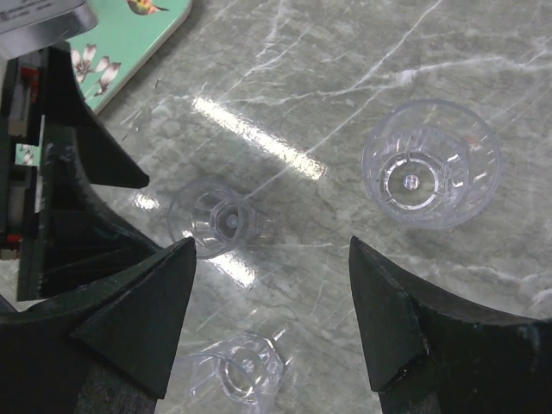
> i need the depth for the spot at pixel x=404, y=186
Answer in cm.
About 30.1 cm
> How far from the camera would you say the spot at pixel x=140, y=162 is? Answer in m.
About 0.369 m
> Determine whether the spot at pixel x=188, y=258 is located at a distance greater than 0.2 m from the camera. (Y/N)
N
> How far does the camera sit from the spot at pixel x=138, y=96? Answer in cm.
About 37.8 cm
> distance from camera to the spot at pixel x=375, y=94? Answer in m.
About 0.315 m
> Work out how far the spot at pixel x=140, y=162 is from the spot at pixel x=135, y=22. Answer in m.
About 0.163 m
